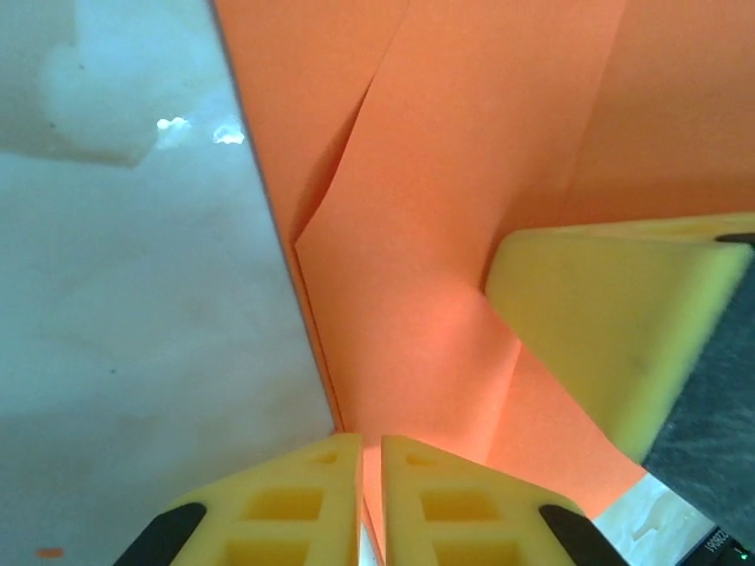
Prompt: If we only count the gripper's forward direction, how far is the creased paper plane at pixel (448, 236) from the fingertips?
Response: 2.3cm

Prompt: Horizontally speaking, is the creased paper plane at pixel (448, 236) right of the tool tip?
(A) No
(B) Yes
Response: B

